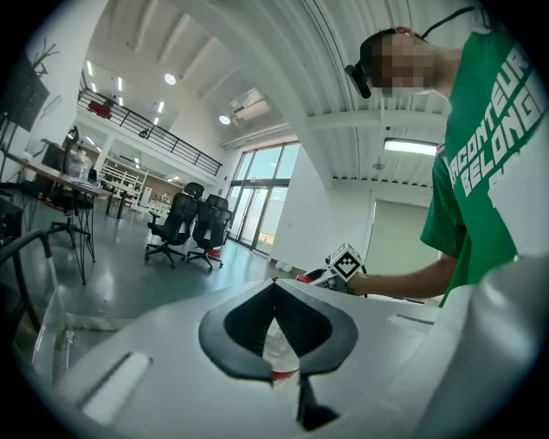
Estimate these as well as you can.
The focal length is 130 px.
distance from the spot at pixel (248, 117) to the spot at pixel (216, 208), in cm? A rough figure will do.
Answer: 516 cm
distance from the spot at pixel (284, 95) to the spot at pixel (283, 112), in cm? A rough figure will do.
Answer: 25 cm
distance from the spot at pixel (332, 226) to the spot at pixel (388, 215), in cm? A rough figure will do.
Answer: 139 cm
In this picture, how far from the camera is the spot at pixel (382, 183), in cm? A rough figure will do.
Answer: 253 cm
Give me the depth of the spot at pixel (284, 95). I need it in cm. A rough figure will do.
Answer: 119 cm
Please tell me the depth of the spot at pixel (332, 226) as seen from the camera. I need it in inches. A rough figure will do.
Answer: 121 in
